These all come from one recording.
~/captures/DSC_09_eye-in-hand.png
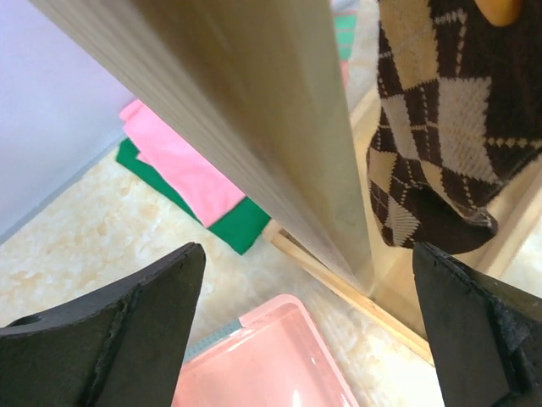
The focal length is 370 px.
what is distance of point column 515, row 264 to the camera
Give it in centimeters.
39.7cm

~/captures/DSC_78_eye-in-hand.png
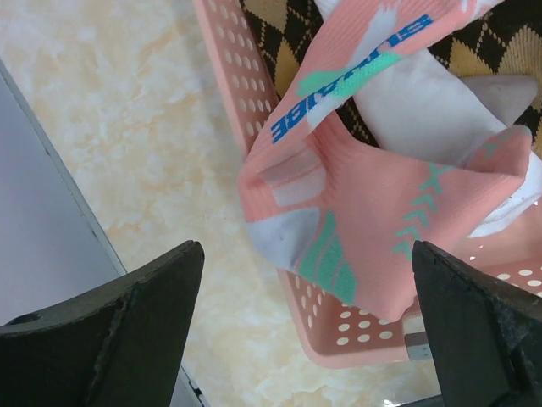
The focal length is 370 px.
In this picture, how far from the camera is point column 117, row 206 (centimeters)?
35.3cm

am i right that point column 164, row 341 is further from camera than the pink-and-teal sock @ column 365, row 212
No

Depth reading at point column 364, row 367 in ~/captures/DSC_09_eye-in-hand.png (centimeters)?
41.2cm

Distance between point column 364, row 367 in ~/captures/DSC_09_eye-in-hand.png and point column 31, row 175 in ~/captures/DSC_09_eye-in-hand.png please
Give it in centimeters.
50.6cm

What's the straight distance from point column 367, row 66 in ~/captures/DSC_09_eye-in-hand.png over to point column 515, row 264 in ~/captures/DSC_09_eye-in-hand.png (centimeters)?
31.9cm

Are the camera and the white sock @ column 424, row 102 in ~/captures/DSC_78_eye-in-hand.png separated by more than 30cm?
No

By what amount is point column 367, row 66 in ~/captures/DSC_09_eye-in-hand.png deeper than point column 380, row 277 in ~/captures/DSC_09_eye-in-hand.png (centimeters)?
7.4cm

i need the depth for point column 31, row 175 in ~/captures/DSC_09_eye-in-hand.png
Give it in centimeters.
53.5cm

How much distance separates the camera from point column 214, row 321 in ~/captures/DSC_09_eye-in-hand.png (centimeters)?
46.5cm

